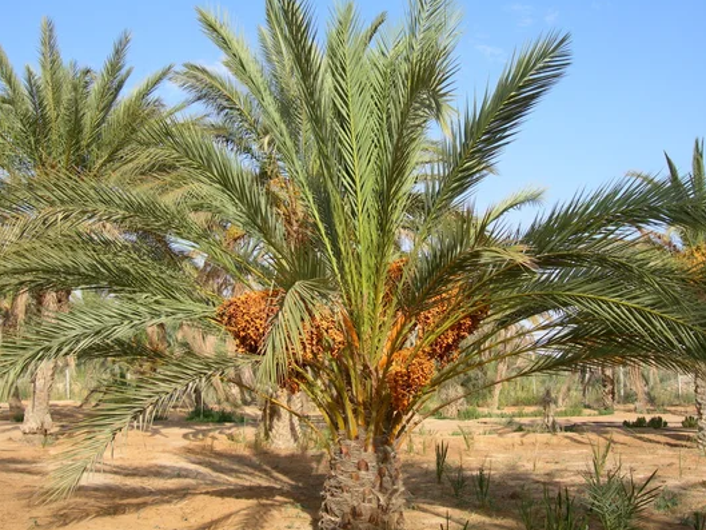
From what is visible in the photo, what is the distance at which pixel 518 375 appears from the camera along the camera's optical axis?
7.02 metres

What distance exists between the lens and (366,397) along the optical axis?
6879mm

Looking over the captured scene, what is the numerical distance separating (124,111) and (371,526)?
30.8 ft

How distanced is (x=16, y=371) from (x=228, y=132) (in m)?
8.88

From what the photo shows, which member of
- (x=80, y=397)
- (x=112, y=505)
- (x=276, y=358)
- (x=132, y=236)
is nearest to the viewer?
(x=276, y=358)

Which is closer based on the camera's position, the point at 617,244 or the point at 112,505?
the point at 617,244

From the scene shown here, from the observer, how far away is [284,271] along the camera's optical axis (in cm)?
644

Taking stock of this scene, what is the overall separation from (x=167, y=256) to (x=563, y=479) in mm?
6514

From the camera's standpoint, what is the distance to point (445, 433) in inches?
711

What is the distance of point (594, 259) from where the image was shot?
6088 millimetres

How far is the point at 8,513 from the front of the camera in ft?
27.3

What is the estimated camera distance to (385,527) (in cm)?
670

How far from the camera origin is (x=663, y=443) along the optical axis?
587 inches

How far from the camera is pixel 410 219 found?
28.7 ft

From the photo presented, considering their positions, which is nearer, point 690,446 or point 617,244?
point 617,244

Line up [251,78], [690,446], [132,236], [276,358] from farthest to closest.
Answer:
[690,446], [132,236], [251,78], [276,358]

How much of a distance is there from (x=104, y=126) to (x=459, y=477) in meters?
8.86

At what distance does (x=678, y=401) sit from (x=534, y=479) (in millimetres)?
29890

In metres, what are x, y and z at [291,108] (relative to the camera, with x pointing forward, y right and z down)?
(7.81, -0.67, -1.71)

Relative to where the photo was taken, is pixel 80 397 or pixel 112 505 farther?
pixel 80 397

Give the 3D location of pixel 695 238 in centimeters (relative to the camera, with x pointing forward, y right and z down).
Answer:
(1360, 654, -51)

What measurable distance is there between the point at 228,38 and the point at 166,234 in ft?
7.38

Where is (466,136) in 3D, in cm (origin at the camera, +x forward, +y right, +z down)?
(583, 93, -105)
